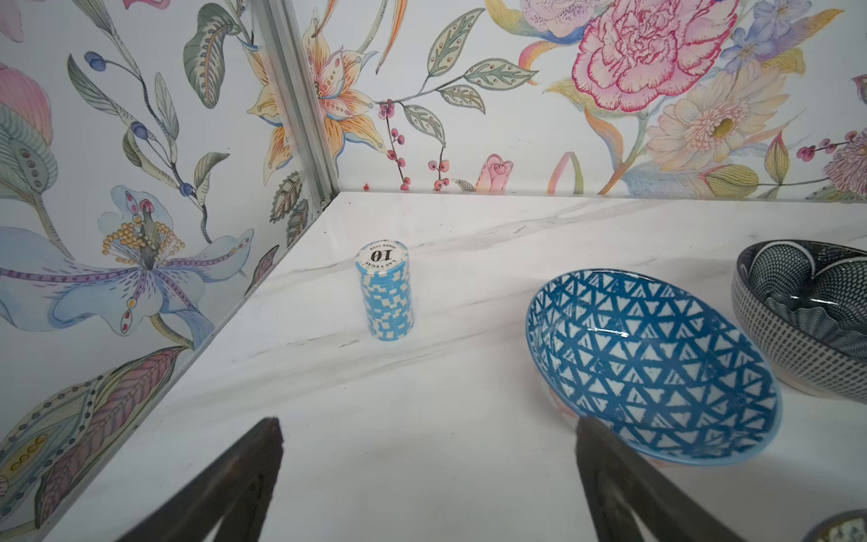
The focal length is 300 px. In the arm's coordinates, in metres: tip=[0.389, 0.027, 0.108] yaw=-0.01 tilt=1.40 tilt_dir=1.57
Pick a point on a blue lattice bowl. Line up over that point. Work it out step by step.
Blue lattice bowl: at (639, 356)
Spot straight below the gripper: (442, 541)
Gap right in the image ~ 0.140 m
Gap up in the image ~ 0.084 m
Image right, in the arm's axes = (cos(yaw), sin(yaw)) = (cos(-0.01), sin(-0.01)) = (1.000, -0.010)
Image up, in the arm's axes = (-sin(yaw), cos(yaw)) = (0.010, 1.000)
Move = gap right * image right + gap up * image up = 0.140 * (1.000, -0.010) + 0.084 * (0.010, 1.000) = (0.141, 0.083) m
New position = tip + move = (0.389, 0.027) + (0.141, 0.083) = (0.530, 0.110) m
Length of the move = sqrt(0.141**2 + 0.083**2) = 0.164 m
Already lined up (within 0.02 m)? 0.164 >= 0.02, so no
